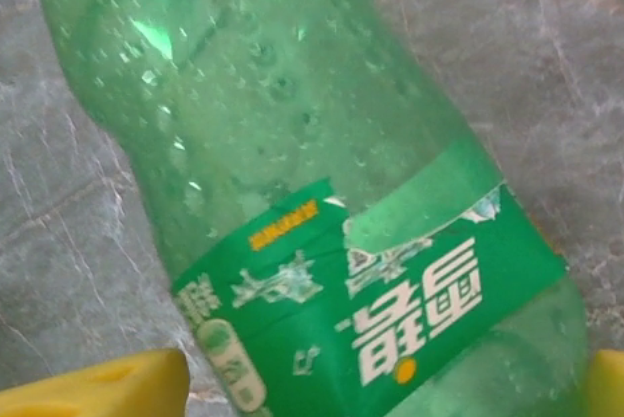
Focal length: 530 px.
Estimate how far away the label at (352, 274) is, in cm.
7.2
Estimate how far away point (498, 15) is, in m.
0.13
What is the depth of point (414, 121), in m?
0.07
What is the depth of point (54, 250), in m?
0.15
